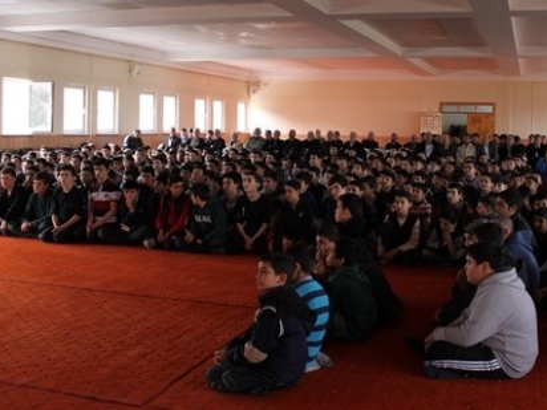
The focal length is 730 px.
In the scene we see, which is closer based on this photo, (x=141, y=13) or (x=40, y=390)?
(x=40, y=390)

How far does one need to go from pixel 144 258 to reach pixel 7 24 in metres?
7.63

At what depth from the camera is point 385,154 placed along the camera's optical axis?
1377 cm

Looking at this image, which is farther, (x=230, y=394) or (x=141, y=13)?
(x=141, y=13)

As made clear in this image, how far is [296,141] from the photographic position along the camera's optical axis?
17622mm

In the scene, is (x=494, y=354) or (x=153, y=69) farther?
(x=153, y=69)

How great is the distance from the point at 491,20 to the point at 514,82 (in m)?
13.8

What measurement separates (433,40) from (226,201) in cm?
862

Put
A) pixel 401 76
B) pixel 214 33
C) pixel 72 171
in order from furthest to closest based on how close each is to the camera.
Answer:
pixel 401 76
pixel 214 33
pixel 72 171

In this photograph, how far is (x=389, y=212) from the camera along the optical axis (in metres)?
8.11

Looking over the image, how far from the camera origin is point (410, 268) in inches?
301

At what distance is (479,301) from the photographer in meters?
3.93

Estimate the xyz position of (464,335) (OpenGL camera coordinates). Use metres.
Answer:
(1.05, -0.72, -3.99)

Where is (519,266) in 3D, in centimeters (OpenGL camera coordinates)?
(181, -45, -529)

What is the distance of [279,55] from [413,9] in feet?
25.3

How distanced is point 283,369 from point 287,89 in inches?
907

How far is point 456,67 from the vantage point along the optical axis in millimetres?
22149

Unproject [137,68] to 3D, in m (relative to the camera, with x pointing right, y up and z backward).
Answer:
(-3.43, 3.46, -18.73)

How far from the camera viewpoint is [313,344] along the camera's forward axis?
4.15 meters

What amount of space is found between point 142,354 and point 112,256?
3.58m

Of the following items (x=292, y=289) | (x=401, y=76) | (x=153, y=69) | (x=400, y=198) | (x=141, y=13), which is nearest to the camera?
(x=292, y=289)

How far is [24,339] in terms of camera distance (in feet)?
16.2

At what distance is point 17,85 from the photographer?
1540cm
